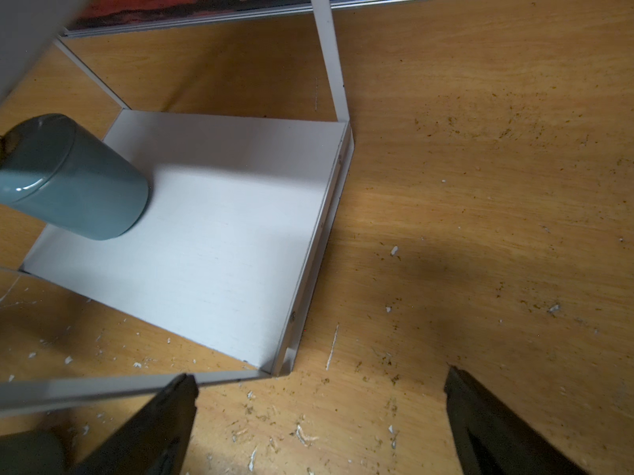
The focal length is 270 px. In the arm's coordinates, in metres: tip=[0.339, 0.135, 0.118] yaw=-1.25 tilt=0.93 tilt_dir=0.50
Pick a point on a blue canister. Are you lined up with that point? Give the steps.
Blue canister: pixel (54, 173)
Going straight down, the gripper lands at: (350, 380)
Error right in the image ≈ -0.186 m
Error up in the image ≈ 0.118 m
Image right, in the arm's axes = (cos(yaw), sin(yaw)) = (cos(-1.25), sin(-1.25)) = (0.315, -0.949)
Image up, in the arm's axes = (-sin(yaw), cos(yaw)) = (0.949, 0.315)
Move = error right × image right + error up × image up = -0.186 × (0.315, -0.949) + 0.118 × (0.949, 0.315) = (0.053, 0.214) m
New position = tip + move = (0.339, 0.135) + (0.053, 0.214) = (0.392, 0.349) m
Length of the move = √(0.053² + 0.214²) = 0.220 m
Lined up (within 0.02 m)? 0.220 ≥ 0.02, so no
